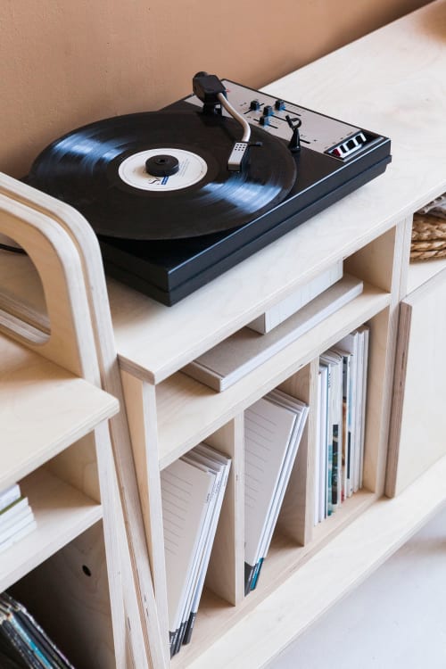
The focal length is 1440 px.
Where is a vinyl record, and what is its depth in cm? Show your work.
Pixel: (169, 180)
Opposite edges: (30, 172), (295, 175)
Size in the image = √((295 − 30)² + (175 − 172)²) = 265 px
Physical size ≈ 30.4 cm
Depth = focal length × physical size / size in the image = 1440 × 30.4 / 265 = 165.2 cm
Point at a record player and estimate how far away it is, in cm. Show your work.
Pixel: (203, 182)
Opposite edges: (32, 185), (388, 144)
Size in the image = √((388 − 32)² + (185 − 144)²) = 358 px
Physical size ≈ 41.3 cm
Depth = focal length × physical size / size in the image = 1440 × 41.3 / 358 = 166.1 cm
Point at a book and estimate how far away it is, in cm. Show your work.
Pixel: (189, 532)
Opposite edges: (173, 655), (200, 444)
Size in the image = √((200 − 173)² + (655 − 444)²) = 213 px
Physical size ≈ 26.0 cm
Depth = focal length × physical size / size in the image = 1440 × 26.0 / 213 = 175.8 cm
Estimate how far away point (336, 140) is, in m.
1.759
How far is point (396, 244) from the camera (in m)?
1.788
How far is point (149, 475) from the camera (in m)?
1.603
